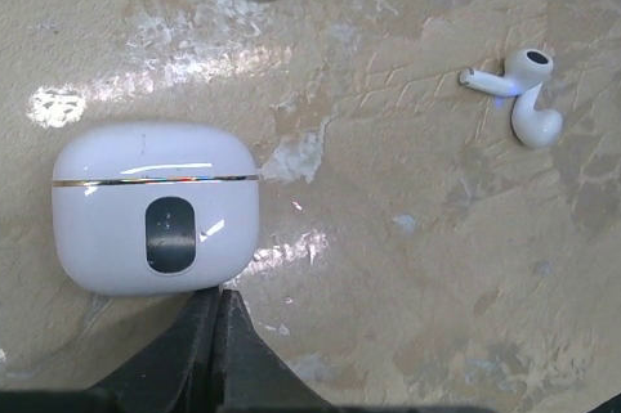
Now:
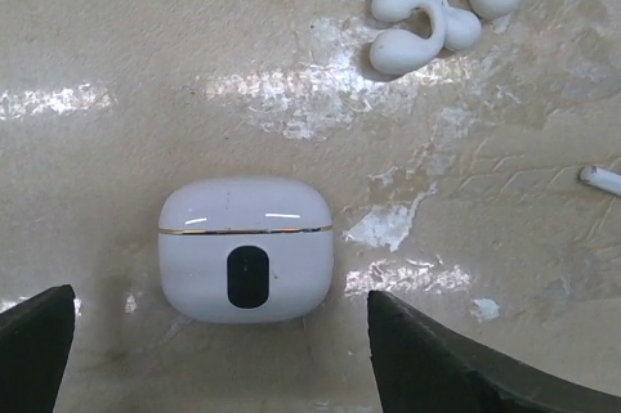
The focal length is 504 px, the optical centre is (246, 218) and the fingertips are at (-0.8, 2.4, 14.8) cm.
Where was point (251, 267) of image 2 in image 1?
[174, 223]
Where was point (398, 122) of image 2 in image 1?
[290, 45]
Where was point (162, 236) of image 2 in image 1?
[59, 190]
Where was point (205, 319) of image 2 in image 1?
[121, 293]
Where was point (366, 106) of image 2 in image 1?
[255, 30]
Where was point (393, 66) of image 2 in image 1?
out of view
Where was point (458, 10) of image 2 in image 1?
out of view
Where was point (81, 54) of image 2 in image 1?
out of view
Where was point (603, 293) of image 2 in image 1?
[496, 189]
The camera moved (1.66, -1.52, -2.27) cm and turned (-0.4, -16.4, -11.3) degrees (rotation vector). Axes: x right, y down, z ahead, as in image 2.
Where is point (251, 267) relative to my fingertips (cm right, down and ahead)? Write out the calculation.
Same point in image 1: (174, 223)
Lens distortion: small
Corrected for the turn = (174, 223) rotated by (0.4, 16.4, 11.3) degrees = (319, 220)
Shift in x = 319 - 251 = 68 px
Pixels from centre = 319 - 246 = 73 px
Depth = (focal length * move right - pixels from centre * move ahead) / shift = (504 * 1.66 - 73 * (-2.27)) / 68 = (836.64 - (-165.71)) / 68 = 1002.35 / 68 = 14.7 cm
Right of the camera = (x - centre x) * depth / focal length = (251 - 246) * 14.7 / 504 = 0.1 cm
Down from the camera = (y - centre y) * depth / focal length = (267 - 218) * 14.7 / 504 = 1.4 cm
Offset = (right, down, depth) - fingertips = (0.1, 1.4, 14.7) - (-0.8, 2.4, 14.8) = (0.9, -1.0, -0.1) cm
Would the fingertips close on that exact spot? maybe
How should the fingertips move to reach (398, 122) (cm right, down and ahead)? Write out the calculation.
Same point in image 1: (290, 45)
Lens distortion: small
Corrected for the turn = (290, 45) rotated by (0.4, 16.4, 11.3) degrees = (480, 55)
Shift in x = 480 - 398 = 82 px
Pixels from centre = 480 - 246 = 234 px
Depth = (focal length * move right - pixels from centre * move ahead) / shift = (504 * 1.66 - 234 * (-2.27)) / 82 = (836.64 - (-531.18)) / 82 = 1367.82 / 82 = 16.7 cm
Right of the camera = (x - centre x) * depth / focal length = (398 - 246) * 16.7 / 504 = 5.0 cm
Down from the camera = (y - centre y) * depth / focal length = (122 - 218) * 16.7 / 504 = -3.2 cm
Offset = (right, down, depth) - fingertips = (5.0, -3.2, 16.7) - (-0.8, 2.4, 14.8) = (5.8, -5.6, 1.9) cm
Would the fingertips close on that exact spot? no
